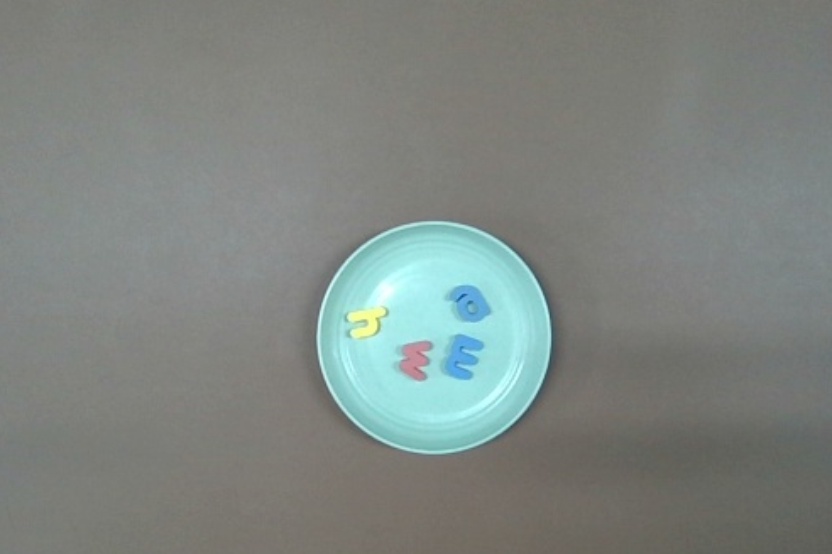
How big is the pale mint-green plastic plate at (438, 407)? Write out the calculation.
True size: about 20.0 cm
Edge pixels: (318, 337), (550, 337)
Apparent size = 550 - 318 = 232 px
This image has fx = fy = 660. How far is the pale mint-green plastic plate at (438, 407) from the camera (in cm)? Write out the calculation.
Distance = focal length * true size / apparent size = 660 * 20.0 / 232 = 56.9 cm
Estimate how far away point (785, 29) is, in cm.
55.4
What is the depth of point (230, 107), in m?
0.569
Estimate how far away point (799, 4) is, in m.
0.551
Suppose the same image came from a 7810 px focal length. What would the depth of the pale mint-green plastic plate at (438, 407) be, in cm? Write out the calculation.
Distance = focal length * true size / apparent size = 7810 * 20.0 / 232 = 673.3 cm
